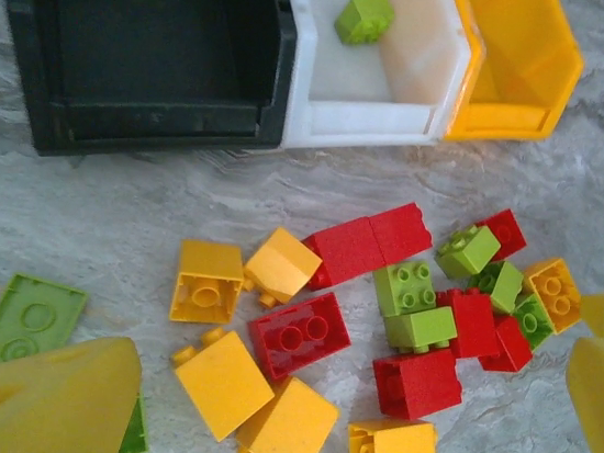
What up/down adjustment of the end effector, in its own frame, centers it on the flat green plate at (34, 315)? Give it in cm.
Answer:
down 6.2
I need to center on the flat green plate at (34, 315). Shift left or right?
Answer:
left
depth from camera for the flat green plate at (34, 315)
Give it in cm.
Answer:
19.8
